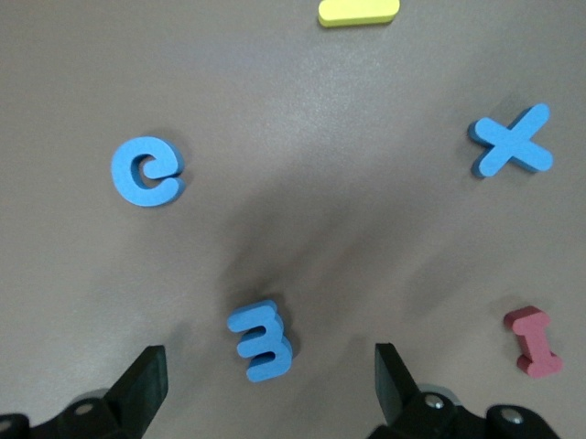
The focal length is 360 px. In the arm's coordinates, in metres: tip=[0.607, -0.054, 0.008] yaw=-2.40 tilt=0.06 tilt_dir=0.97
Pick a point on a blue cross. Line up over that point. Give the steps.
Blue cross: pixel (509, 142)
Spot straight below the gripper: (272, 344)
Offset right in the picture ≈ 0.104 m
Offset up in the picture ≈ 0.093 m
Picture right, in the arm's axes = (cos(yaw), sin(yaw)) = (cos(-2.40), sin(-2.40)) = (-0.737, -0.675)
Picture up, in the arm's axes = (-sin(yaw), cos(yaw)) = (0.675, -0.737)
Move = offset right × picture right + offset up × picture up = 0.104 × (-0.737, -0.675) + 0.093 × (0.675, -0.737) = (-0.014, -0.139) m
Target = tip + move = (0.607, -0.054) + (-0.014, -0.139) = (0.593, -0.193) m
Length of the move = √((-0.014)² + (-0.139)²) = 0.140 m
Lined up already (within 0.02 m)? 0.140 ≥ 0.02, so no
